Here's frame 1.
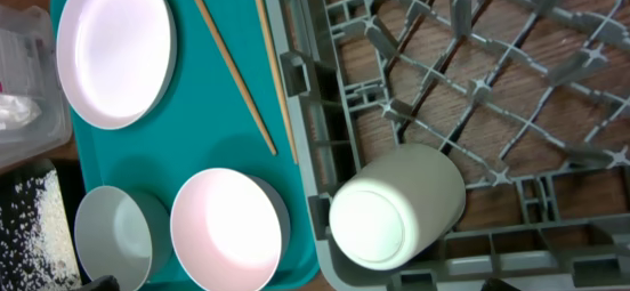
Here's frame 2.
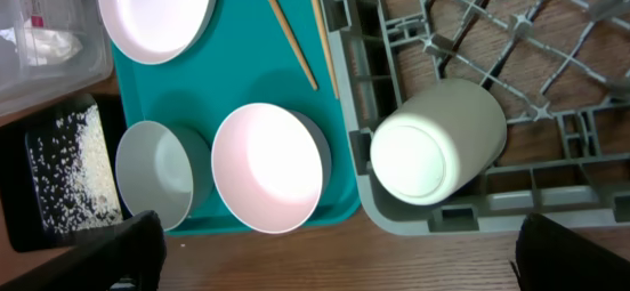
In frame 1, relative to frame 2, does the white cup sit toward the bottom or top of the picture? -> bottom
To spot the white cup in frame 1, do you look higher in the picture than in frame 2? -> no
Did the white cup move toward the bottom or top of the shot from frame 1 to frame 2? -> top
